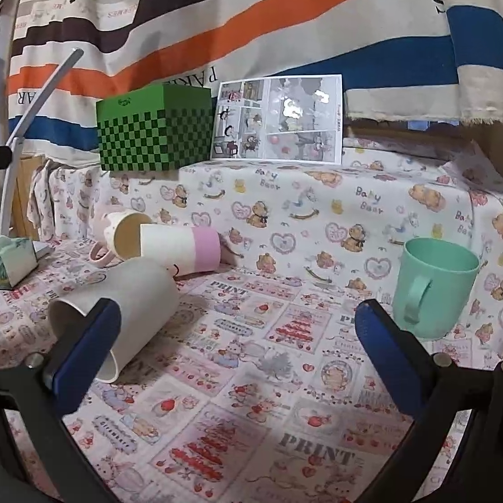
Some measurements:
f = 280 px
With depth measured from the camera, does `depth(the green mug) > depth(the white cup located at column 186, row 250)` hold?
no
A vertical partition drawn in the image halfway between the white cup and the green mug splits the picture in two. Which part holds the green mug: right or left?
right
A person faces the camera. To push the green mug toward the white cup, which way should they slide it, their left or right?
right
